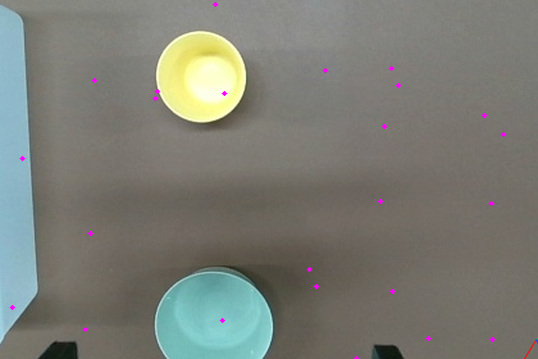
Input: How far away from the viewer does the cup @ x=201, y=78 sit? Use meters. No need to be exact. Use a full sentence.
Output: The photo places the cup @ x=201, y=78 at a depth of 0.50 meters.
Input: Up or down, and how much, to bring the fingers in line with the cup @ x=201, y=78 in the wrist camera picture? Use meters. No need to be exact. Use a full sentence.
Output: On the wrist cam picture, the cup @ x=201, y=78 is away from where the fingers aim, vertically, by 0.12 meters up.
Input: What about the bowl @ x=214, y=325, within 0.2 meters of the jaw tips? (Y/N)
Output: N
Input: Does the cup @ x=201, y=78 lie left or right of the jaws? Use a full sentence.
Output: Relative to the gripper, the cup @ x=201, y=78 is on the left.
